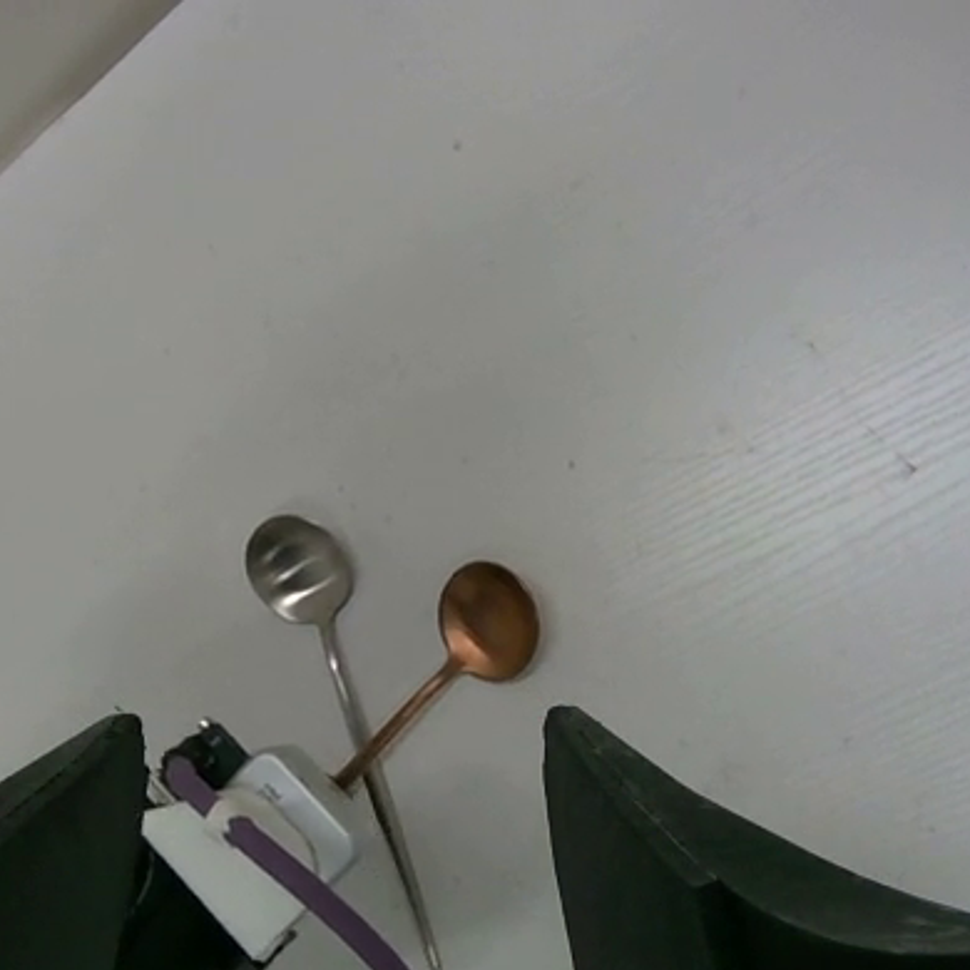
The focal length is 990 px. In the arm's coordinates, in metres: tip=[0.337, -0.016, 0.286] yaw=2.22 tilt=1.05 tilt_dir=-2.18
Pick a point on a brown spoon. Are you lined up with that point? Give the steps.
Brown spoon: at (486, 608)
Going straight down, the gripper lands at: (686, 712)
Offset right in the picture ≈ -0.075 m
Offset up in the picture ≈ 0.043 m
Picture right, in the arm's axes = (cos(yaw), sin(yaw)) = (cos(2.22), sin(2.22)) = (-0.605, 0.797)
Picture up, in the arm's axes = (-sin(yaw), cos(yaw)) = (-0.797, -0.605)
Move = offset right * picture right + offset up * picture up = -0.075 * (-0.605, 0.797) + 0.043 * (-0.797, -0.605) = (0.011, -0.086) m
New position = tip + move = (0.337, -0.016) + (0.011, -0.086) = (0.348, -0.102) m
Length of the move = sqrt(0.011^2 + (-0.086)^2) = 0.087 m
Lined up (within 0.02 m)? 0.087 >= 0.02, so no
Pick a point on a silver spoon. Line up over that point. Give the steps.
Silver spoon: at (299, 565)
Going straight down, the gripper lands at: (686, 712)
Offset right in the picture ≈ -0.160 m
Offset up in the picture ≈ 0.066 m
Picture right, in the arm's axes = (cos(yaw), sin(yaw)) = (cos(2.22), sin(2.22)) = (-0.605, 0.797)
Picture up, in the arm's axes = (-sin(yaw), cos(yaw)) = (-0.797, -0.605)
Move = offset right * picture right + offset up * picture up = -0.160 * (-0.605, 0.797) + 0.066 * (-0.797, -0.605) = (0.044, -0.167) m
New position = tip + move = (0.337, -0.016) + (0.044, -0.167) = (0.381, -0.183) m
Length of the move = sqrt(0.044^2 + (-0.167)^2) = 0.173 m
Lined up before moving (within 0.02 m)? 0.173 >= 0.02, so no
